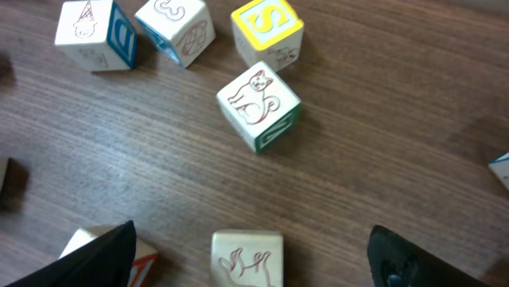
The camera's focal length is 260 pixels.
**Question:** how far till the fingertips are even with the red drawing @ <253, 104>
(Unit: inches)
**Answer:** Something like 2.1 in.

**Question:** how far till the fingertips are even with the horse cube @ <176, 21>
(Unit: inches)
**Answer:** Something like 3.5 in.

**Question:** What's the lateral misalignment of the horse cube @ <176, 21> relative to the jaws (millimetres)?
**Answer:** It comes to 43 mm to the left.

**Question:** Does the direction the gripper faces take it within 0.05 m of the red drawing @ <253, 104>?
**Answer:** yes

